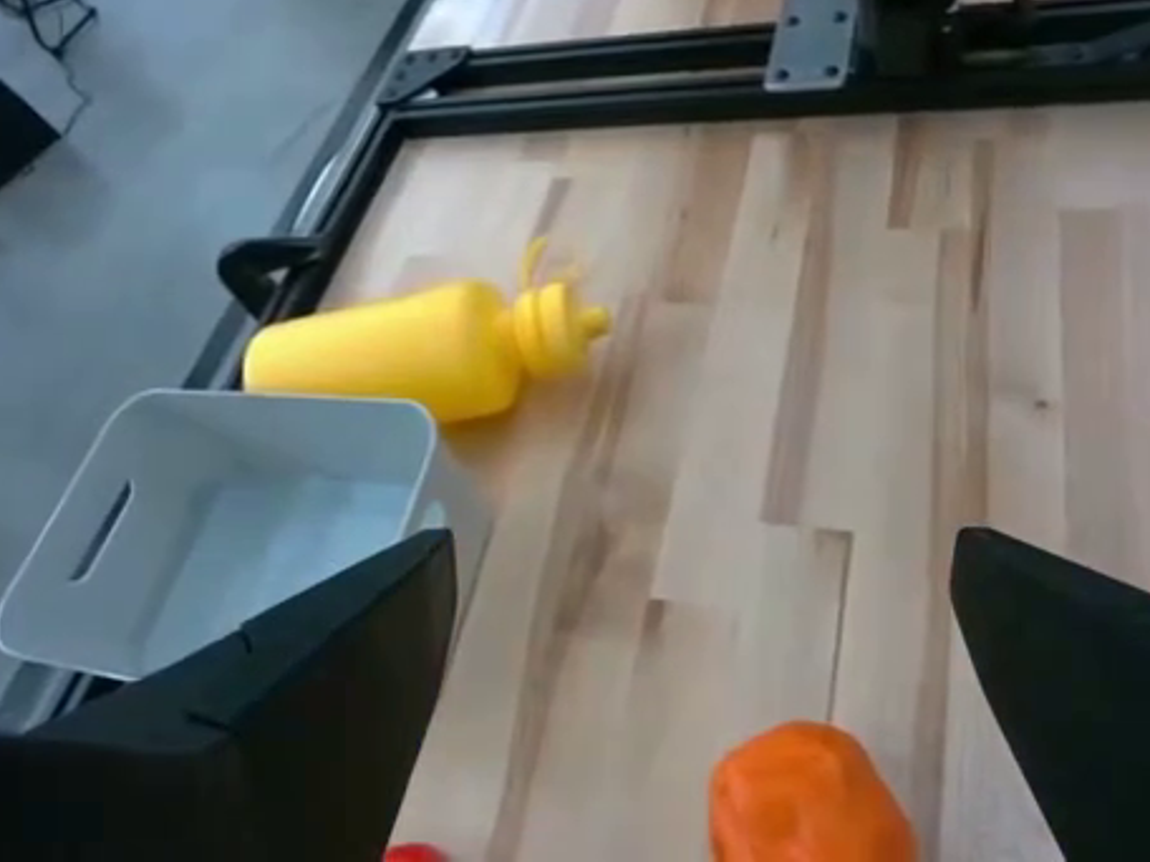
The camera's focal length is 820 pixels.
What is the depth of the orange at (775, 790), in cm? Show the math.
Physical size ≈ 6.0 cm
Opposite edges: (709, 790), (891, 790)
Size in the image = 891 − 709 = 182 px
Distance = focal length × physical size / size in the image = 820 × 6.0 / 182 = 27.0 cm
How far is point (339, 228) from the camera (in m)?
0.56
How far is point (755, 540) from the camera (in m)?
0.38
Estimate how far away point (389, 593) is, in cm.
8.3
